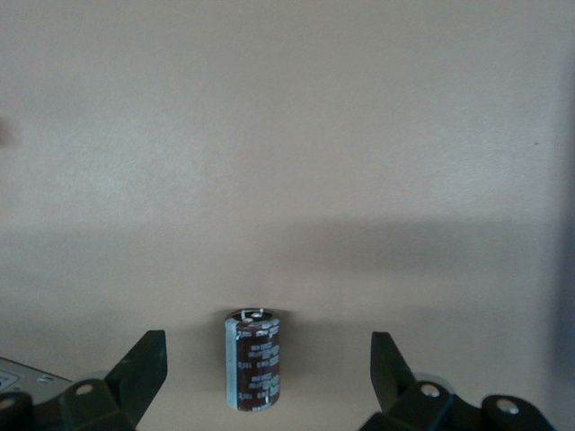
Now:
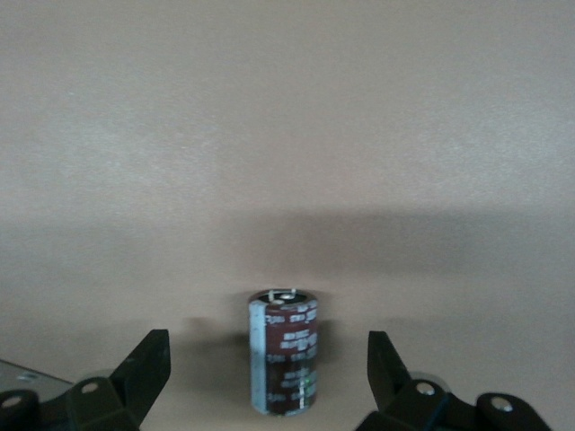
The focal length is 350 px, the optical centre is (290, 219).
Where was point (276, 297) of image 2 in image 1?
[247, 316]
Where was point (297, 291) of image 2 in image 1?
[265, 310]
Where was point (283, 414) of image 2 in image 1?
[251, 409]
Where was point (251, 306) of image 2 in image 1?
[226, 323]
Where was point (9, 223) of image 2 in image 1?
[33, 253]
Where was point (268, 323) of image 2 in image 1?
[238, 337]
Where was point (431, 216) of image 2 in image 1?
[376, 249]
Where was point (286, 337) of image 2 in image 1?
[252, 348]
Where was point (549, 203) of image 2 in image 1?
[473, 238]
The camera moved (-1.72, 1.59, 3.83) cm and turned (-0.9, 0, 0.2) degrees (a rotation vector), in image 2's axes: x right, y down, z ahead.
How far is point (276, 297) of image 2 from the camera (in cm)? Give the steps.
In image 1: (247, 316)
Lens distortion: small
Without the rotation = (247, 316) rotated by (0.9, 0, -0.2) degrees = (248, 310)
Disparity in x = 248 - 276 = -28 px
Pixels from centre = 248 - 290 = -42 px
Depth = (focal length × move right - pixels from centre × move ahead) / disparity = (350 × (-1.72) - (-42) × 3.83) / (-28) = (-602 - (-160.86)) / (-28) = -441.14 / (-28) = 15.8 cm
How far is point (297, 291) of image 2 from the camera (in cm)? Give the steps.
In image 1: (265, 310)
Lens distortion: small
Without the rotation = (265, 310) rotated by (0.9, 0, -0.2) degrees = (265, 304)
Disparity in x = 265 - 297 = -32 px
Pixels from centre = 265 - 290 = -25 px
Depth = (focal length × move right - pixels from centre × move ahead) / disparity = (350 × (-1.72) - (-25) × 3.83) / (-32) = (-602 - (-95.75)) / (-32) = -506.25 / (-32) = 15.8 cm
